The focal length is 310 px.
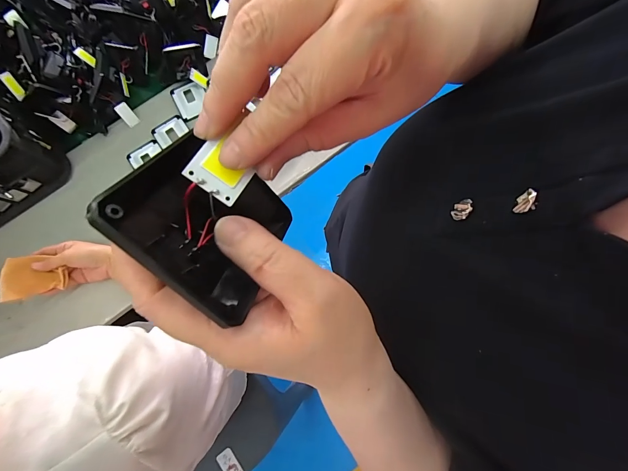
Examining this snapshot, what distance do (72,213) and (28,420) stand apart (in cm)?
41.4

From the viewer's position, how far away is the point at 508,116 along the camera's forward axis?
18.5 cm

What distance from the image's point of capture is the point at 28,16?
0.653m

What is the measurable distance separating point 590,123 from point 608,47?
0.140ft

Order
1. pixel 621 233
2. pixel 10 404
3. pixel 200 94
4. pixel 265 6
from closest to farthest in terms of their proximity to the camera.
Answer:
pixel 265 6, pixel 621 233, pixel 10 404, pixel 200 94

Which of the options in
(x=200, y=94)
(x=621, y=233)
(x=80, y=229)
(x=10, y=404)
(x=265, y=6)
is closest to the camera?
(x=265, y=6)

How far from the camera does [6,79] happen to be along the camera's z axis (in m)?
0.558

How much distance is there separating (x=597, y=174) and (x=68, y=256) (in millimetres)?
684

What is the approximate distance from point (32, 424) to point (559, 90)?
0.471 m

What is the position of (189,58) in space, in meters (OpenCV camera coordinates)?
(-0.260, -0.370, 0.651)

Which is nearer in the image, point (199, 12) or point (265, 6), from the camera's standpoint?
point (265, 6)

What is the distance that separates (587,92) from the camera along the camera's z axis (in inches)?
6.09

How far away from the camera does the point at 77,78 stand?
63.6 cm

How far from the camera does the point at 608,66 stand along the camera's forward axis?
15.5 cm

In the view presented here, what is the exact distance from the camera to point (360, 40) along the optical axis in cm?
10.2

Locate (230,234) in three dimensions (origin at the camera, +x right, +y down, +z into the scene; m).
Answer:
(-0.035, -0.001, 0.132)

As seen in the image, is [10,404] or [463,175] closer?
[463,175]

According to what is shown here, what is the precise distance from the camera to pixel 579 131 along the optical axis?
0.156 m

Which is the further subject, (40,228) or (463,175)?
(40,228)

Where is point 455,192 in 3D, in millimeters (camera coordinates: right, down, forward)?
(90, -27, 197)

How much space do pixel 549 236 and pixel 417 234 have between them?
0.074m

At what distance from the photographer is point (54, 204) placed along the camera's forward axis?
1.957 ft

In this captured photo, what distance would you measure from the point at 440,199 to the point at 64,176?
29.21 inches
